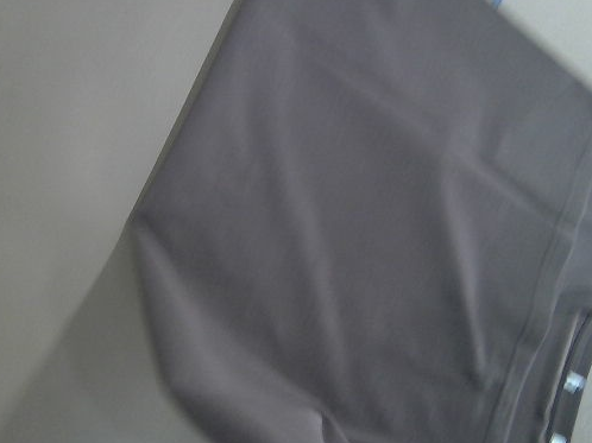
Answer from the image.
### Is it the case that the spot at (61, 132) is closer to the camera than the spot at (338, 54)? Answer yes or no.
yes

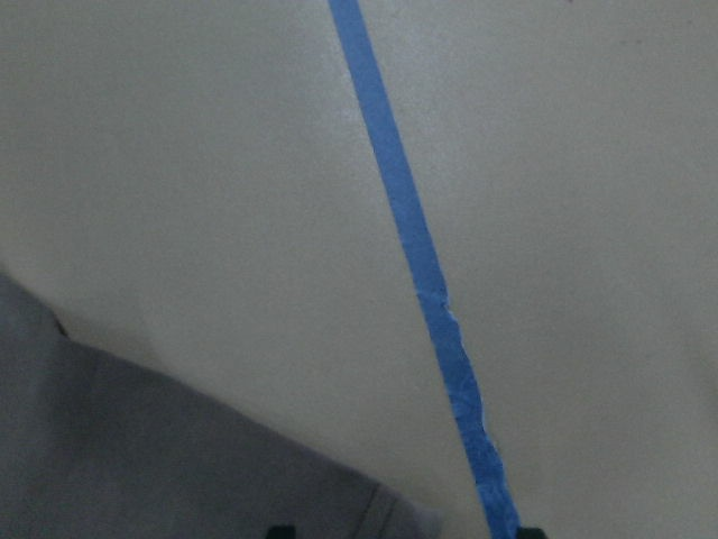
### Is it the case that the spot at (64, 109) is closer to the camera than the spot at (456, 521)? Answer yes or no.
no

